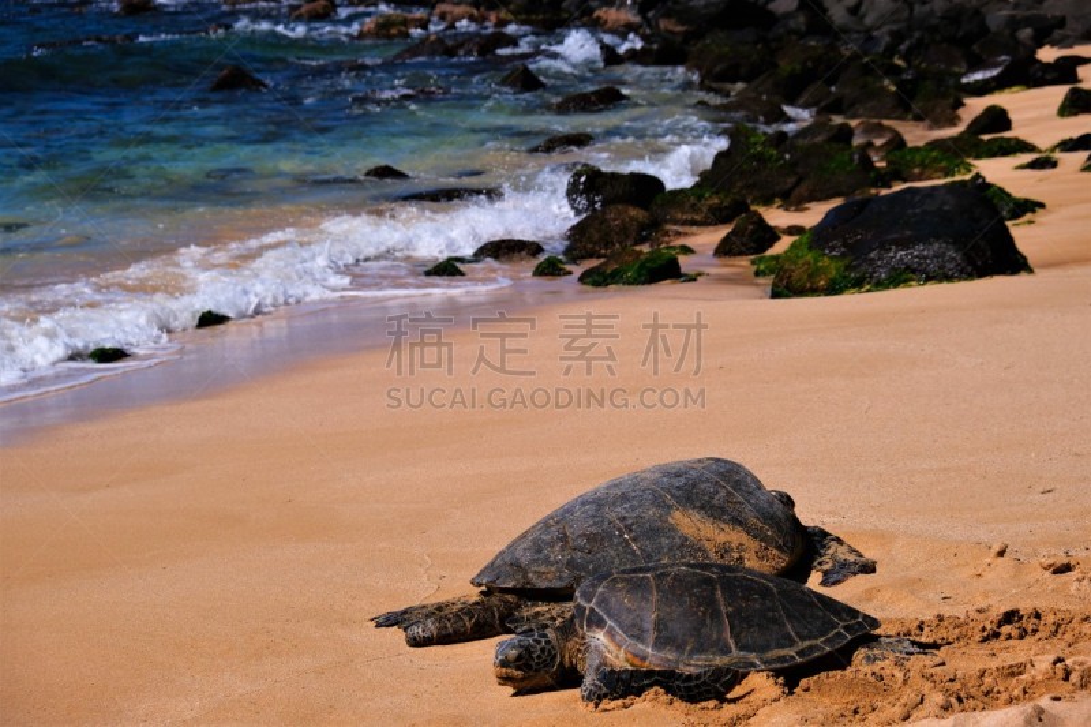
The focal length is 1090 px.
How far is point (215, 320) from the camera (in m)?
9.508
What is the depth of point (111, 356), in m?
8.484
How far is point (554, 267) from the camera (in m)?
10.984
